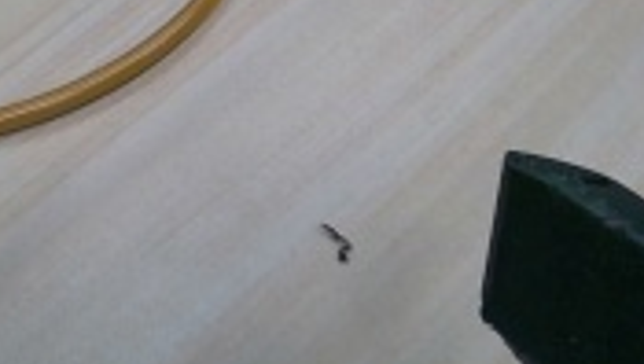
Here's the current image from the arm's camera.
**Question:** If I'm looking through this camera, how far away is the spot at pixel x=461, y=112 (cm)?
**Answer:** Close to 17.7 centimetres.

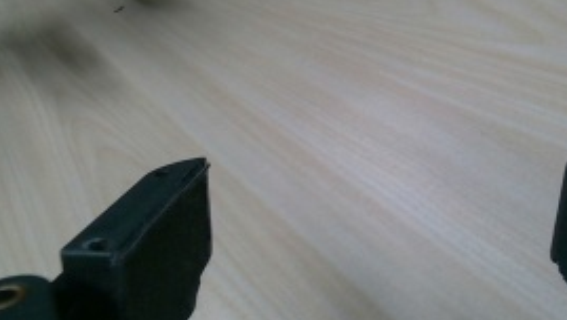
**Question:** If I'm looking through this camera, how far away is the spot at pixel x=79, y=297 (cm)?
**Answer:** Close to 6.8 centimetres.

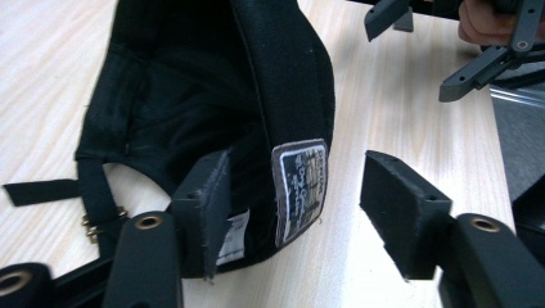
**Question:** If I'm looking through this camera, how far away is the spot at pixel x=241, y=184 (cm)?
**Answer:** Close to 20.1 centimetres.

